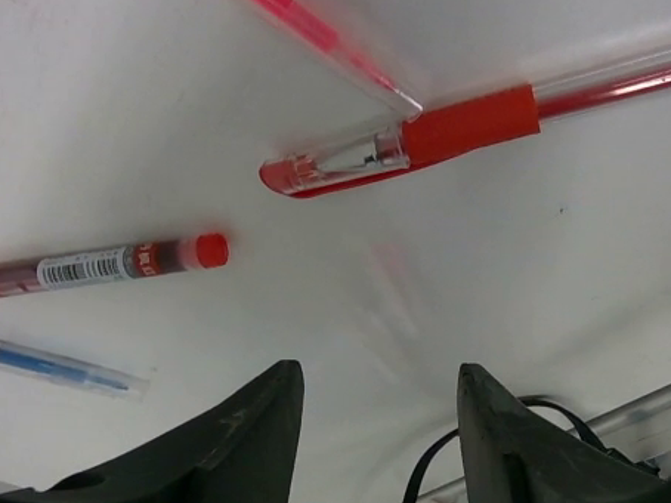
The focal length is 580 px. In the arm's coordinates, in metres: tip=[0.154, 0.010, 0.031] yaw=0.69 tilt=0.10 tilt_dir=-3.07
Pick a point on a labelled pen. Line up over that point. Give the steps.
Labelled pen: pixel (86, 264)
Going straight down, the gripper lands at: (389, 279)
Gap right in the picture ≈ -0.087 m
Gap up in the picture ≈ 0.009 m
Picture right, in the arm's axes = (cos(yaw), sin(yaw)) = (cos(0.69), sin(0.69)) = (0.771, 0.637)
Picture up, in the arm's axes = (-sin(yaw), cos(yaw)) = (-0.637, 0.771)
Move = gap right * picture right + gap up * picture up = -0.087 * (0.771, 0.637) + 0.009 * (-0.637, 0.771) = (-0.073, -0.048) m
Goal = tip + move = (0.154, 0.010) + (-0.073, -0.048) = (0.081, -0.038) m
Length of the move = sqrt((-0.073)^2 + (-0.048)^2) = 0.087 m
Already lined up (within 0.02 m)? 0.087 >= 0.02, so no
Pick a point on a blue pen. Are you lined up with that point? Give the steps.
Blue pen: pixel (34, 364)
Going straight down, the gripper lands at: (389, 279)
Gap right in the picture ≈ -0.134 m
Gap up in the picture ≈ -0.048 m
Picture right, in the arm's axes = (cos(yaw), sin(yaw)) = (cos(0.69), sin(0.69)) = (0.771, 0.637)
Picture up, in the arm's axes = (-sin(yaw), cos(yaw)) = (-0.637, 0.771)
Move = gap right * picture right + gap up * picture up = -0.134 * (0.771, 0.637) + (-0.048) * (-0.637, 0.771) = (-0.073, -0.122) m
Goal = tip + move = (0.154, 0.010) + (-0.073, -0.122) = (0.081, -0.112) m
Length of the move = sqrt((-0.073)^2 + (-0.122)^2) = 0.142 m
Lined up (within 0.02 m)? 0.142 >= 0.02, so no
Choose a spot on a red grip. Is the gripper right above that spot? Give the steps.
Red grip: pixel (470, 126)
Going straight down, the gripper lands at: (389, 279)
Gap right in the picture ≈ 0.020 m
Gap up in the picture ≈ 0.055 m
Picture right, in the arm's axes = (cos(yaw), sin(yaw)) = (cos(0.69), sin(0.69)) = (0.771, 0.637)
Picture up, in the arm's axes = (-sin(yaw), cos(yaw)) = (-0.637, 0.771)
Move = gap right * picture right + gap up * picture up = 0.020 * (0.771, 0.637) + 0.055 * (-0.637, 0.771) = (-0.020, 0.055) m
Goal = tip + move = (0.154, 0.010) + (-0.020, 0.055) = (0.134, 0.065) m
Length of the move = sqrt((-0.020)^2 + 0.055^2) = 0.059 m
Lined up (within 0.02 m)? 0.059 >= 0.02, so no
